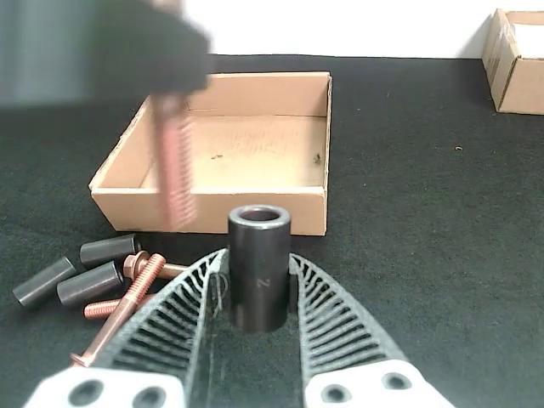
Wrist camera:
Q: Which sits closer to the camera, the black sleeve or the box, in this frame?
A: The black sleeve
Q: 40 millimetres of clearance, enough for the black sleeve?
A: Yes
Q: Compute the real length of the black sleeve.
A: 40 millimetres
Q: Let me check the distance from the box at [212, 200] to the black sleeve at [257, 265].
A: 144 millimetres
